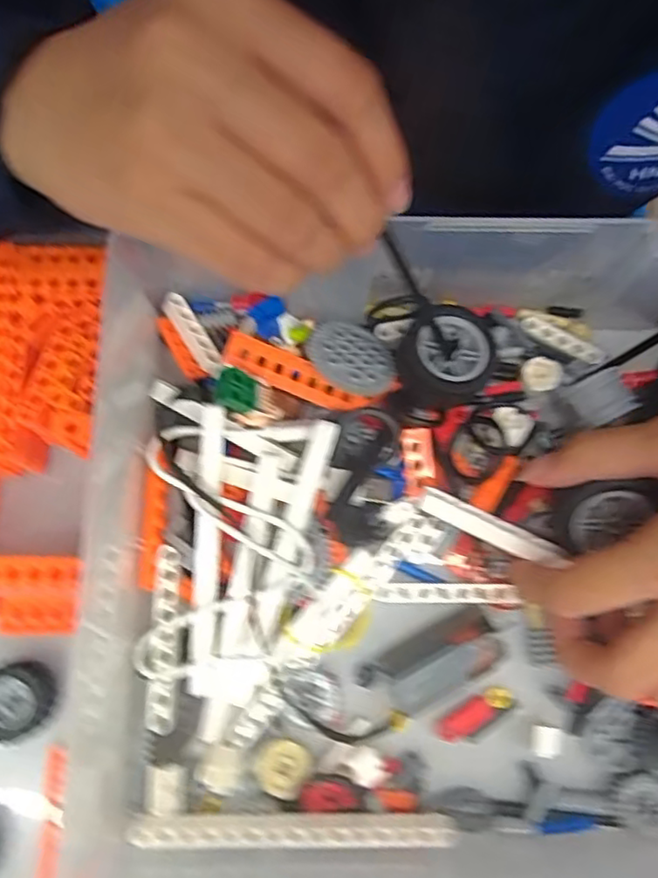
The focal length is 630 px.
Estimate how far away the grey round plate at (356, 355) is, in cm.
28.1
